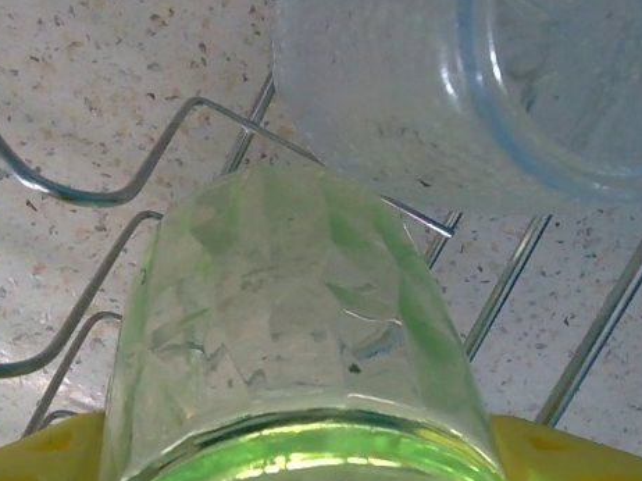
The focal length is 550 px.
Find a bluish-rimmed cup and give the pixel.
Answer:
(431, 60)

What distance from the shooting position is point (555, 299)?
0.195 metres

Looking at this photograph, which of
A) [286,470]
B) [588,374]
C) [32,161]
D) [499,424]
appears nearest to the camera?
[286,470]

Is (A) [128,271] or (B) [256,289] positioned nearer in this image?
(B) [256,289]

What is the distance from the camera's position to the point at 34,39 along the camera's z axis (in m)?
0.148

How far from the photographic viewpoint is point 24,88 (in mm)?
150

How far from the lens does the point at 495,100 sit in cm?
6.5

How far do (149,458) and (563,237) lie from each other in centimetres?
16.6

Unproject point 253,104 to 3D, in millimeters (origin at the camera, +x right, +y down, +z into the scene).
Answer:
(-20, -41, 163)

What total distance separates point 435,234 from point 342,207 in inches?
3.35

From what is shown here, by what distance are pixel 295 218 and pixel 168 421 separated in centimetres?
4.3

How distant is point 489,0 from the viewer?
0.063m

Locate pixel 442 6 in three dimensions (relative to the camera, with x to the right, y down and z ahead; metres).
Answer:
(0.014, -0.028, 0.065)

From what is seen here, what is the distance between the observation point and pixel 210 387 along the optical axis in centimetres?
6.9

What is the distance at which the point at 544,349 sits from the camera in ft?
0.653

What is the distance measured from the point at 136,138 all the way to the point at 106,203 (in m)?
0.022

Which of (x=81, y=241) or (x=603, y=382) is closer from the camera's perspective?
(x=81, y=241)

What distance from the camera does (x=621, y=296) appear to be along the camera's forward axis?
200 mm
